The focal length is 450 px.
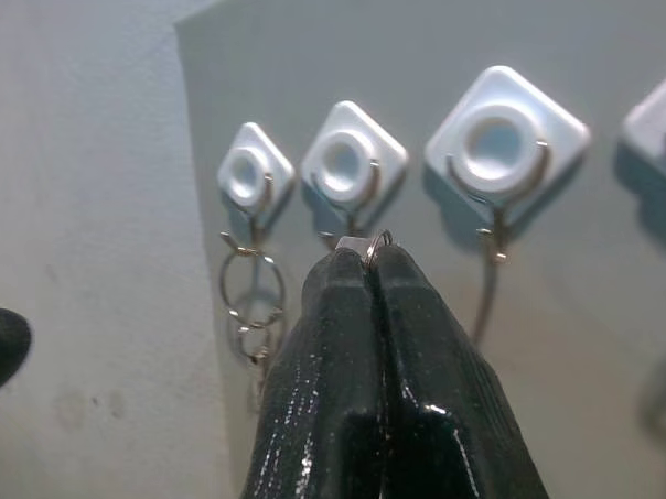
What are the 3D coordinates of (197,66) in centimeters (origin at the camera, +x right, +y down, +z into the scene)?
(-7.1, -9.6, 23.5)

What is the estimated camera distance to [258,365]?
0.787 feet

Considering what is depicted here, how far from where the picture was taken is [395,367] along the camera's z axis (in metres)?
0.064

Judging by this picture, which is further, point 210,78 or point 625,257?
point 210,78

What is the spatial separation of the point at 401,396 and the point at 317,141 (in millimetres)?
137

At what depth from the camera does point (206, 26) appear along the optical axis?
22.4cm

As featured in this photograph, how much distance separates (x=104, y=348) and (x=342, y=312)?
0.368m

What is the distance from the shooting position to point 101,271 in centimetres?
35.3

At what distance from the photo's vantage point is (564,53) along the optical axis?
125 millimetres

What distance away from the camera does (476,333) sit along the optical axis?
0.515 ft

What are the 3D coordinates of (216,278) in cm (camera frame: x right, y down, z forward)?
(-6.5, 1.6, 25.4)

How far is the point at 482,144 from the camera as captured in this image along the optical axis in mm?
140

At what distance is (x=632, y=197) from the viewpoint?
0.401 feet

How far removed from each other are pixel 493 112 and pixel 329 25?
0.261 ft

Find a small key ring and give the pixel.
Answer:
(378,242)

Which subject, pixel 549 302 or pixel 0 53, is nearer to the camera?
pixel 549 302

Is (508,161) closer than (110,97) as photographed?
Yes

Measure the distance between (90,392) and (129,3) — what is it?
0.330 metres
